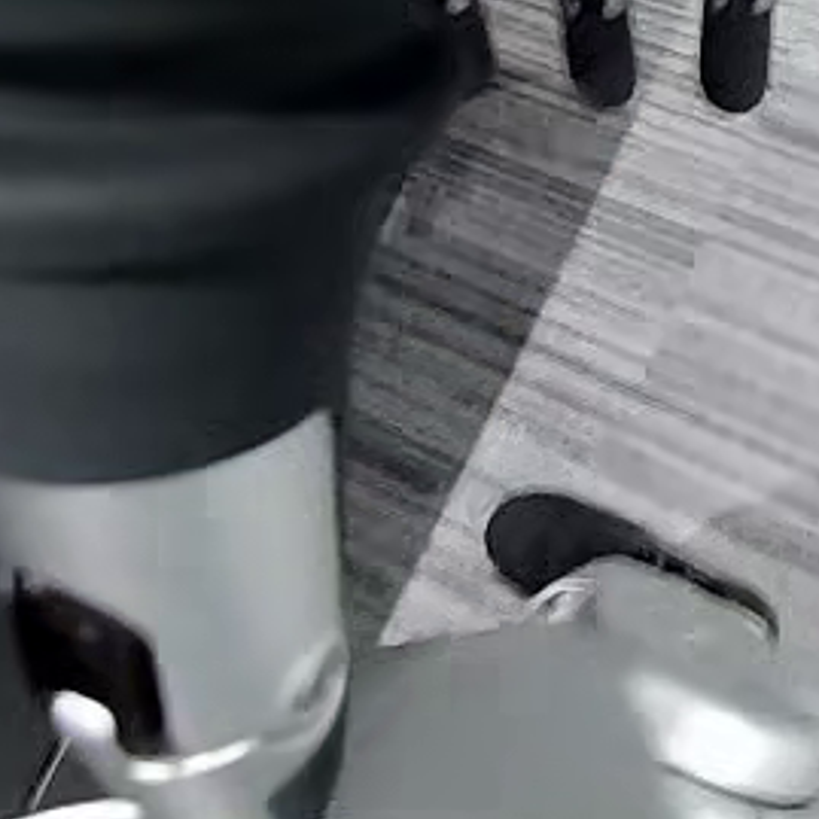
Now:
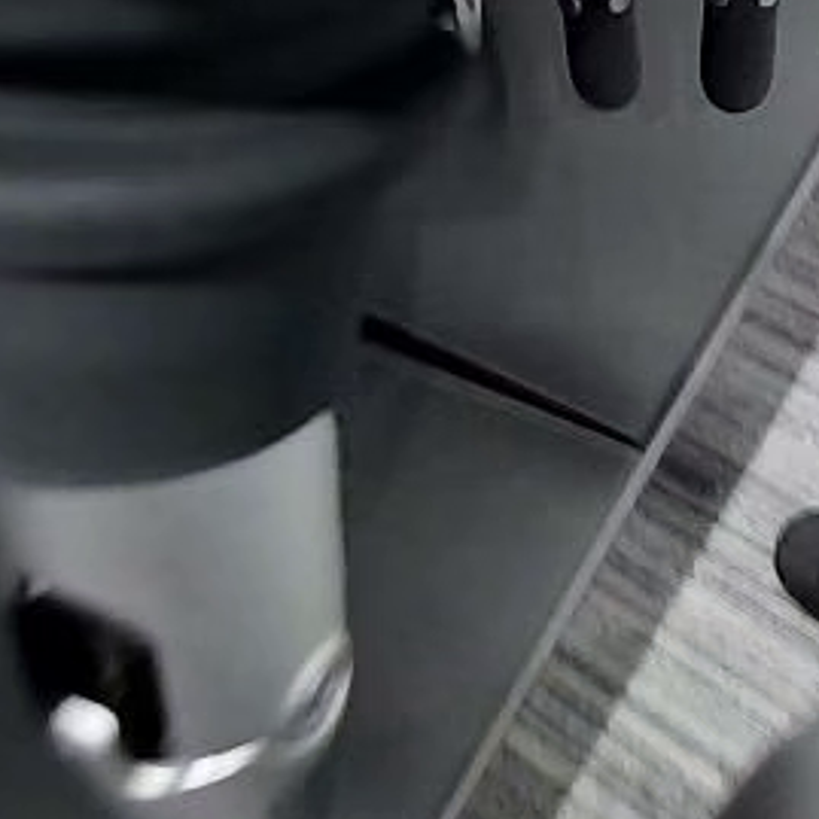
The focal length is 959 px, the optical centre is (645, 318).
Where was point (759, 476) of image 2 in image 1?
[477, 469]
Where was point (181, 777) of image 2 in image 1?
on the gripper
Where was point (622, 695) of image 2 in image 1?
hidden
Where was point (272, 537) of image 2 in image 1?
on the gripper
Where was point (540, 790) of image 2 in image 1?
hidden
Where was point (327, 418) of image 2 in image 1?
on the gripper
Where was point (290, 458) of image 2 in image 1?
on the gripper
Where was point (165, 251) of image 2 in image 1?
on the gripper
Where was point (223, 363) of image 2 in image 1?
on the gripper
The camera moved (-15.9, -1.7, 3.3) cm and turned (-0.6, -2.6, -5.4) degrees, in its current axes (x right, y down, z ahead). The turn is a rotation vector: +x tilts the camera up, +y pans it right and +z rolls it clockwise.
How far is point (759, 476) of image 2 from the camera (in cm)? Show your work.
In image 1: (477, 469)
Lens distortion: small
With the camera's turn undone = (477, 469) rotated by (0.6, 2.6, 5.4) degrees = (509, 443)
Disparity in x = 509 - 759 = -250 px
Pixels from centre = 509 - 645 = -136 px
Depth = (focal length * move right - pixels from centre * move ahead) / disparity = (959 * (-15.9) - (-136) * 3.3) / (-250) = (-15248.1 - (-448.8)) / (-250) = -14799.3 / (-250) = 59.2 cm
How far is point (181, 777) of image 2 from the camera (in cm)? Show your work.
In image 1: it moves with the camera, so can't triangulate
Depth by eye: about 9.6 cm
